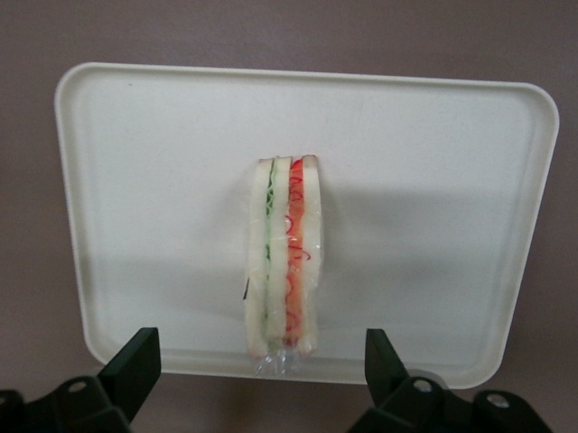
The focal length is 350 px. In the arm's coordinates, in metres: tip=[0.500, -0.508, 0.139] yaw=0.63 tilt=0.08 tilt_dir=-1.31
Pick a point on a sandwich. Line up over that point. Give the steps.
Sandwich: at (284, 256)
Going straight down, the gripper lands at: (273, 288)
Error right in the image ~ 0.007 m
Error up in the image ~ 0.016 m
Image right, in the arm's axes = (cos(yaw), sin(yaw)) = (cos(0.63), sin(0.63)) = (0.808, 0.589)
Image up, in the arm's axes = (-sin(yaw), cos(yaw)) = (-0.589, 0.808)
Move = error right * image right + error up * image up = 0.007 * (0.808, 0.589) + 0.016 * (-0.589, 0.808) = (-0.004, 0.017) m
New position = tip + move = (0.500, -0.508) + (-0.004, 0.017) = (0.496, -0.491) m
Length of the move = sqrt((-0.004)**2 + 0.017**2) = 0.017 m
Lined up before the move (within 0.02 m)? 0.017 < 0.02, so yes
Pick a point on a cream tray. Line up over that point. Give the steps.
Cream tray: at (153, 180)
Going straight down, the gripper lands at: (273, 288)
Error right in the image ~ -0.103 m
Error up in the image ~ 0.054 m
Image right, in the arm's axes = (cos(yaw), sin(yaw)) = (cos(0.63), sin(0.63)) = (0.808, 0.589)
Image up, in the arm's axes = (-sin(yaw), cos(yaw)) = (-0.589, 0.808)
Move = error right * image right + error up * image up = -0.103 * (0.808, 0.589) + 0.054 * (-0.589, 0.808) = (-0.115, -0.017) m
New position = tip + move = (0.500, -0.508) + (-0.115, -0.017) = (0.385, -0.525) m
Length of the move = sqrt((-0.115)**2 + (-0.017)**2) = 0.116 m
Lined up before the move (within 0.02 m)? 0.116 >= 0.02, so no
